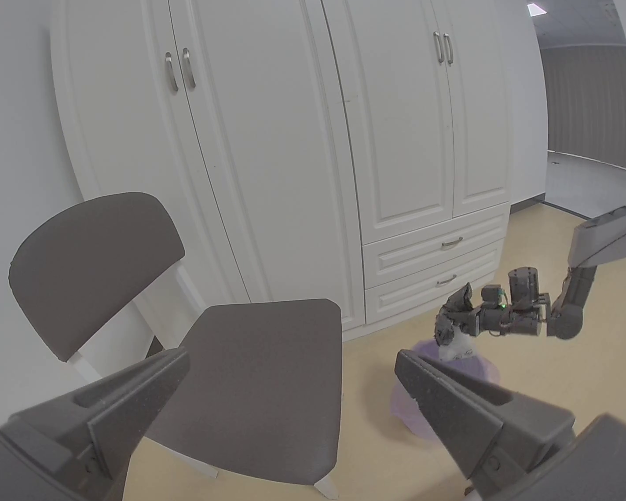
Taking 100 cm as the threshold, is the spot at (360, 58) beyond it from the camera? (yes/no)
No

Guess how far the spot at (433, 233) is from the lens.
Approximately 81.4 cm.

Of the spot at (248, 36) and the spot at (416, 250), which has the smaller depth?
the spot at (248, 36)

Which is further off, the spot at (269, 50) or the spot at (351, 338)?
That's the spot at (351, 338).

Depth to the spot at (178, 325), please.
About 69.9 cm from the camera.

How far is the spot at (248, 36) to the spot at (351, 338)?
About 109.2 cm, straight-line.

